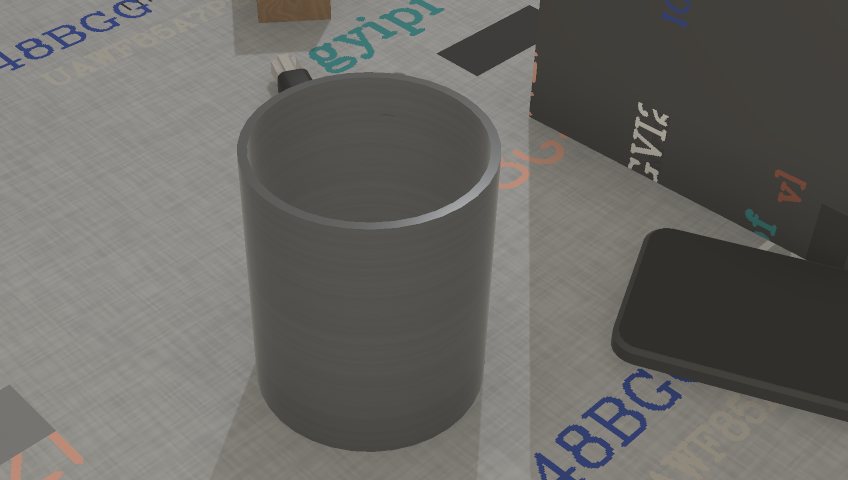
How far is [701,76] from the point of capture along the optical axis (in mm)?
468

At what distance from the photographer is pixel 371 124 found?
0.408 metres

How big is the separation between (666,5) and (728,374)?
140 mm

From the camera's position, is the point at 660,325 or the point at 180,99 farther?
the point at 180,99

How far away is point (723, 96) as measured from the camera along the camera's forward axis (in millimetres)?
465

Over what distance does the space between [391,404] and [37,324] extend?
0.455 ft

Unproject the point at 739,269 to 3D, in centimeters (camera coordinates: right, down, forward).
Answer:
(11.6, 1.1, 45.9)

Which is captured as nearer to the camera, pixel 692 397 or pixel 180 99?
pixel 692 397

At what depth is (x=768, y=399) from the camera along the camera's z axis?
418 millimetres

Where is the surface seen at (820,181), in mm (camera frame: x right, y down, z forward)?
(144, -21, 453)

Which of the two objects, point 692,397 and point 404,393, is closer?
point 404,393

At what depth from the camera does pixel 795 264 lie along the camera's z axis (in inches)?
18.17

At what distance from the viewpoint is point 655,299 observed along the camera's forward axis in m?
0.445

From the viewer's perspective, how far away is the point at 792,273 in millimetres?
458

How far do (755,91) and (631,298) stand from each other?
8.9cm

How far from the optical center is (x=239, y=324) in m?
0.442

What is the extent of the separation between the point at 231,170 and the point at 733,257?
0.663ft

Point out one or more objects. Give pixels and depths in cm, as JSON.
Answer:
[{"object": "mug", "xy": [368, 291], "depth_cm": 35.4}]
